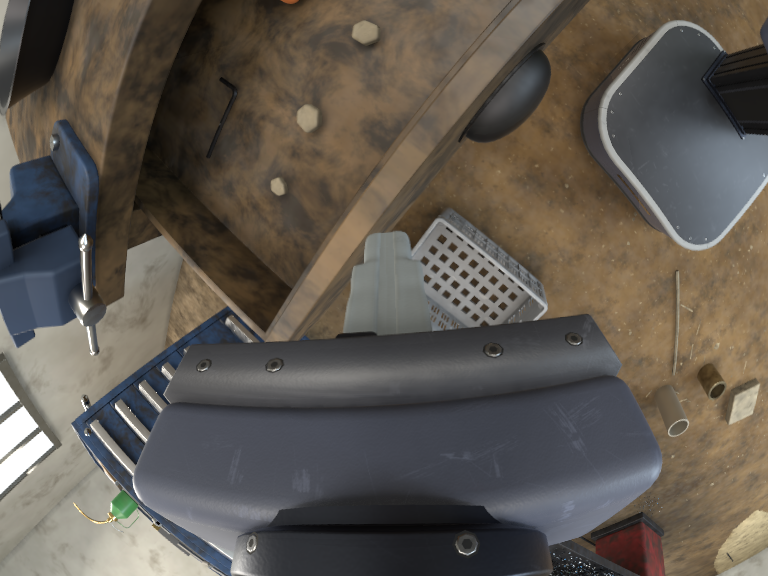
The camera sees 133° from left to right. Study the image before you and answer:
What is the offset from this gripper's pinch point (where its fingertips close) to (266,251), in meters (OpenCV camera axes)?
(-0.141, -0.024, 0.210)

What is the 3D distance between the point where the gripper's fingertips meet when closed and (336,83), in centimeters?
20.7

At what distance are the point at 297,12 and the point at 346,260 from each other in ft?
0.874

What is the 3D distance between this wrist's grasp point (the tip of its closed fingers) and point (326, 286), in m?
0.084

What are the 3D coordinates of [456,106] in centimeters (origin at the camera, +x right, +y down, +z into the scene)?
(3.9, -9.7, 15.6)

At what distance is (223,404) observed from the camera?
0.220 feet

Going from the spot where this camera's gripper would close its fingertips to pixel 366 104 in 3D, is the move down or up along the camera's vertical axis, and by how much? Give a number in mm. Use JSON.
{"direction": "up", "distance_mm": 147}

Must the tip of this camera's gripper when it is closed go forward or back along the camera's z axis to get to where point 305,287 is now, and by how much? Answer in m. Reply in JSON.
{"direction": "forward", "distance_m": 0.076}

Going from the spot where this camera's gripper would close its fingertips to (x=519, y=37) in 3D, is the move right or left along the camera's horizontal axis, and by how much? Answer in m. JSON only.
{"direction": "right", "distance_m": 0.068}

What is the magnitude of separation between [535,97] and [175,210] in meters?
0.391

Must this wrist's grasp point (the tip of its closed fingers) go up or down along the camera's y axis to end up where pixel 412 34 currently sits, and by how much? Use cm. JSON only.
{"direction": "up", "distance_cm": 20.0}

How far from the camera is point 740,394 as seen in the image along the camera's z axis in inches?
29.72

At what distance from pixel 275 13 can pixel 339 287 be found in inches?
11.85

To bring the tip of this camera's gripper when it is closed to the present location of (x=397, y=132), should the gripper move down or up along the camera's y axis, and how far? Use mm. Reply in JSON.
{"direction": "up", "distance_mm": 119}

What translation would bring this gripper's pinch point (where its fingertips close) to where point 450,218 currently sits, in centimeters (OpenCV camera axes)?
(18.1, -17.3, 72.3)

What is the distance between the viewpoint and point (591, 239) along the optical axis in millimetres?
869

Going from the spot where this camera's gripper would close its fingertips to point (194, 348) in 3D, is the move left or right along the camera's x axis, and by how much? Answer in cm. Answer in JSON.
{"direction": "left", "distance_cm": 5.5}

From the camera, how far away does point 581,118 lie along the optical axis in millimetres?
680

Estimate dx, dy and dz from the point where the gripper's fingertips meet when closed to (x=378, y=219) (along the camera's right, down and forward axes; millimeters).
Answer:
(-6, -23, 37)

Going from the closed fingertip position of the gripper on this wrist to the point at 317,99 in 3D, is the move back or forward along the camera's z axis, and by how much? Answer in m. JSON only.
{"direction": "forward", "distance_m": 0.116}
